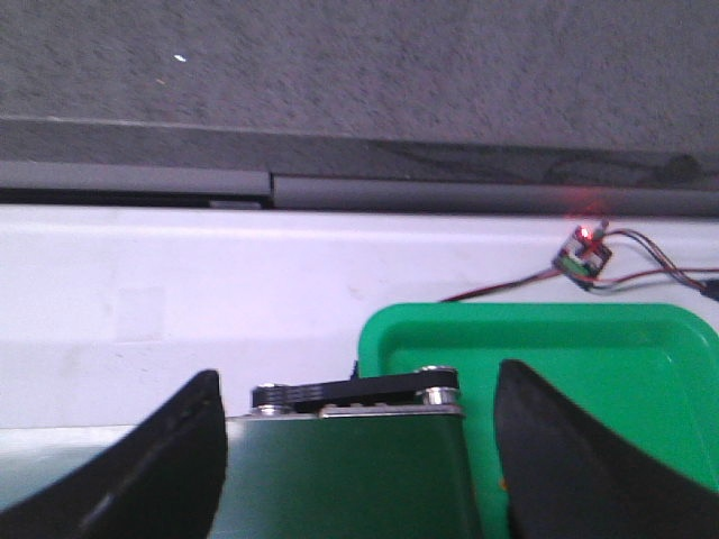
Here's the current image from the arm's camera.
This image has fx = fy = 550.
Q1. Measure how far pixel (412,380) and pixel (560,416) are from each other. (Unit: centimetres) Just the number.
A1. 22.9

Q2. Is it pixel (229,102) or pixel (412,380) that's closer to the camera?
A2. pixel (412,380)

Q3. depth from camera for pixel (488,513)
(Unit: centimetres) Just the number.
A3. 33.7

